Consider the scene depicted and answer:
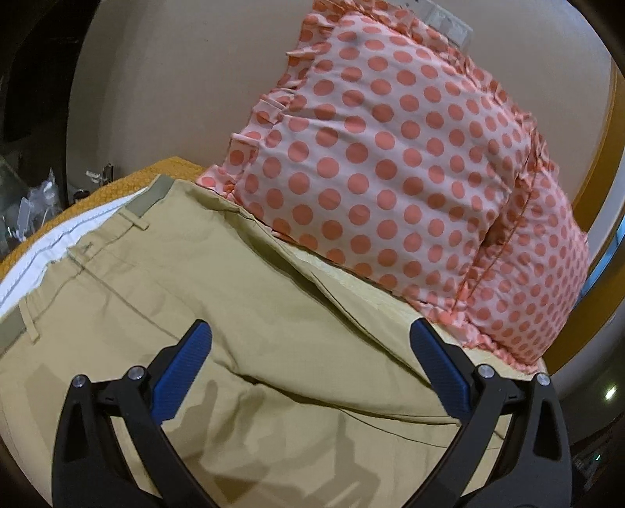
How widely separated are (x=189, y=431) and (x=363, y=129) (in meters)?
0.366

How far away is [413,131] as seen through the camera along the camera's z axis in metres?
0.281

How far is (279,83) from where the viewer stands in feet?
1.108

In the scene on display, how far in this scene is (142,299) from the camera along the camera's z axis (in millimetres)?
163

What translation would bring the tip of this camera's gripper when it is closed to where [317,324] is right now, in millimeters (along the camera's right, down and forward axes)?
(7, 38, 120)

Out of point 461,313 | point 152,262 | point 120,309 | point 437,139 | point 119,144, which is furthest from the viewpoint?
point 119,144

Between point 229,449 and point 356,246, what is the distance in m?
0.285

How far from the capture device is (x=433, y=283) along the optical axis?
34.8 cm

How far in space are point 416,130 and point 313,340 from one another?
0.300 meters

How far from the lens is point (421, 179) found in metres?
0.299

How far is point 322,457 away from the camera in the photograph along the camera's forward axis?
0.465ft

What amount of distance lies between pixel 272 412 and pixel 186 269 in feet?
0.524

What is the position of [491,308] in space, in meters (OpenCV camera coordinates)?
(0.358, 0.103, 0.371)

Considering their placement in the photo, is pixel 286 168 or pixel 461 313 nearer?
pixel 286 168

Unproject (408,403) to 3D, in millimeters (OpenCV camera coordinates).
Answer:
(95, 143, 189)

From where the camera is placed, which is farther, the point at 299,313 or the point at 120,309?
the point at 299,313

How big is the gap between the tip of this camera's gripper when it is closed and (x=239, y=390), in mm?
85

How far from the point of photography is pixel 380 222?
1.043 ft

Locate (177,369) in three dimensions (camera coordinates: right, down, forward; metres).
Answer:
(-0.051, 0.043, 0.073)

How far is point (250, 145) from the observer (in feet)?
1.106

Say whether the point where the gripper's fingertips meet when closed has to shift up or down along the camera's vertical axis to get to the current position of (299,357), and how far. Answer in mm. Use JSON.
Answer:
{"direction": "down", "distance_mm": 51}

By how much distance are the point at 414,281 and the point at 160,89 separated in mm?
645

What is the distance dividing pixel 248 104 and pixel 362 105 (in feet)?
0.745

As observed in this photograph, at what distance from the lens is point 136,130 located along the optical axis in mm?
415

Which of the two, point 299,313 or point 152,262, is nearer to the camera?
point 152,262

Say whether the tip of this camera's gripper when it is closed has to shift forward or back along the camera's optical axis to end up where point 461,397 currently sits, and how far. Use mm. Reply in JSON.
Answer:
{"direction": "back", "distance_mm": 72}

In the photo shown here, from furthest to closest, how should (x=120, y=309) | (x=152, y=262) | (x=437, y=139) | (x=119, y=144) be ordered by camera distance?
(x=119, y=144)
(x=437, y=139)
(x=152, y=262)
(x=120, y=309)
